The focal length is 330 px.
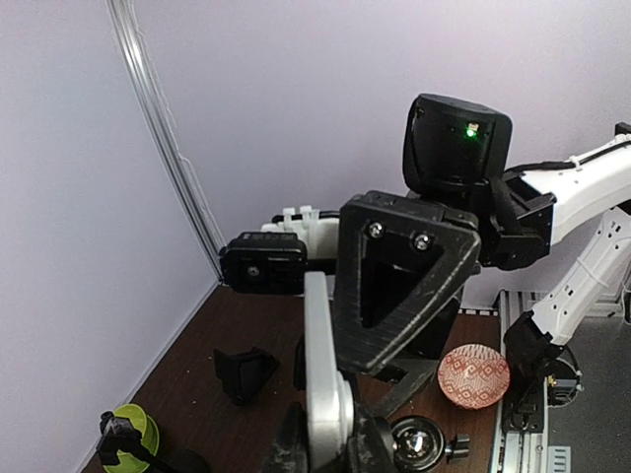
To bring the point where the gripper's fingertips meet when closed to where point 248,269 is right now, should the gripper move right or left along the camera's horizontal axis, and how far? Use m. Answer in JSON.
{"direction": "left", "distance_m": 0.047}

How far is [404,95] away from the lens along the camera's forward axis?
1.606 ft

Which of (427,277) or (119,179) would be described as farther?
(119,179)

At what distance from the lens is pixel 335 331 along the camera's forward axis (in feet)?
0.367

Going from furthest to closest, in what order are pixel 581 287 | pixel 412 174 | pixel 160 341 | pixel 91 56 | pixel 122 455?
1. pixel 160 341
2. pixel 91 56
3. pixel 122 455
4. pixel 581 287
5. pixel 412 174

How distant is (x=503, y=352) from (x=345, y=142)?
477 mm

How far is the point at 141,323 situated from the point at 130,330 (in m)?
0.033

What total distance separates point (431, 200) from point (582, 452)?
477mm

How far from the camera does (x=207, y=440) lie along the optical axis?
1.653 feet

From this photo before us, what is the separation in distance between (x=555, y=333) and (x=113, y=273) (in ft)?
2.624

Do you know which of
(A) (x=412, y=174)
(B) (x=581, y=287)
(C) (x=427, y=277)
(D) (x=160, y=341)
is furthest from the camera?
(D) (x=160, y=341)

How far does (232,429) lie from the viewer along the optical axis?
51.9 cm

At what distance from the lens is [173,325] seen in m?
0.758

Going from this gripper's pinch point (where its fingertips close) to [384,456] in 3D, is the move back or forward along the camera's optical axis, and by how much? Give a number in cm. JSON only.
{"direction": "back", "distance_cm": 2.9}

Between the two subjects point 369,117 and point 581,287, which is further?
point 369,117

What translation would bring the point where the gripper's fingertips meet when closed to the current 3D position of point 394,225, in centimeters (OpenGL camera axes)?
(3.0, 6.2, -5.1)

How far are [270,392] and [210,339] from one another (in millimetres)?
223

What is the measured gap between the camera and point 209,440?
0.503 metres

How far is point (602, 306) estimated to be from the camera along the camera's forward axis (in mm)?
513

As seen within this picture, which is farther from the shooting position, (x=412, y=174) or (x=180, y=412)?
(x=180, y=412)

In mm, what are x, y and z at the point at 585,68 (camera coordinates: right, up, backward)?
(394, 269, -345)

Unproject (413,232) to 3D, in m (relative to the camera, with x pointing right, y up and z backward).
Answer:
(0.039, 0.006, -0.140)

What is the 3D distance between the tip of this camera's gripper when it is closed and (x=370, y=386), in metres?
0.495

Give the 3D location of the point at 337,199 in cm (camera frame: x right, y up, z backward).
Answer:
(2.6, 9.3, -65.8)

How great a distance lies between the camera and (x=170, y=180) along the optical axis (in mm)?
749

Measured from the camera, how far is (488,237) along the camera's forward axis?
22.8 cm

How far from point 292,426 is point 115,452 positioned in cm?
39.8
